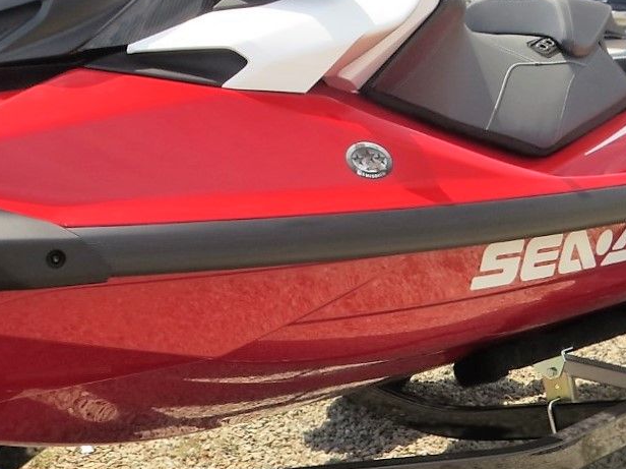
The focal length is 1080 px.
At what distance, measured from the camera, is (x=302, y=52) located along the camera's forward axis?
194cm

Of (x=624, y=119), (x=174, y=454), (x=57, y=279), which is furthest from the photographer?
(x=174, y=454)

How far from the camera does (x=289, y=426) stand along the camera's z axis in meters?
3.62

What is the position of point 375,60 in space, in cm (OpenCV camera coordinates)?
(12, -34, 211)

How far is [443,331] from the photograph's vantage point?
7.49 feet

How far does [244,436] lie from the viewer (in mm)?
3506

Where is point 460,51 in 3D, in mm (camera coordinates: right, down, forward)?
(314, -391, 2330)

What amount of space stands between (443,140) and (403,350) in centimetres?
44

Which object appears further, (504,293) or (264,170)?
(504,293)

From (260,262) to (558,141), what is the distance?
894mm

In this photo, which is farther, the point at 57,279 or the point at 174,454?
the point at 174,454

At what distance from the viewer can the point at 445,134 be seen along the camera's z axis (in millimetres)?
2225

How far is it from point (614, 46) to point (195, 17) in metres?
8.25

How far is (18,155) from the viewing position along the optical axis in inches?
66.2

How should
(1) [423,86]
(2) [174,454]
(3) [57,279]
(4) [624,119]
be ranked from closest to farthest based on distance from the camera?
(3) [57,279]
(1) [423,86]
(4) [624,119]
(2) [174,454]

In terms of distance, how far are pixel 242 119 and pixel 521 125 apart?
74 centimetres

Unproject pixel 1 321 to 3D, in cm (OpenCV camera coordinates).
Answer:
(-49, 14, 170)

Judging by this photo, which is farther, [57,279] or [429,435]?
[429,435]

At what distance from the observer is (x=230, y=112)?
6.15 feet

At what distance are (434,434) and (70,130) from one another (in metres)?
1.73

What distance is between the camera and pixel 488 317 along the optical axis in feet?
7.76

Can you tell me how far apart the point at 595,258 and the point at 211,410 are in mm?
952

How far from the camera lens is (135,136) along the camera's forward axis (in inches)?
69.9
